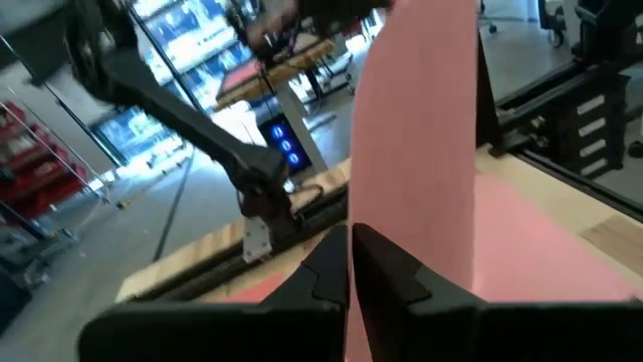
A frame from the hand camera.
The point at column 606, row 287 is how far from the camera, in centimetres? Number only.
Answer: 29.3
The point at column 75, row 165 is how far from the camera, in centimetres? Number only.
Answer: 411.9
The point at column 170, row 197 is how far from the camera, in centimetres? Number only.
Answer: 347.0
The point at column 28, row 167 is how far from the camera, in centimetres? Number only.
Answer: 383.4
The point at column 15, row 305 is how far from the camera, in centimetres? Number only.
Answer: 286.8
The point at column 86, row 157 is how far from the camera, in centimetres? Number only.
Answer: 417.7
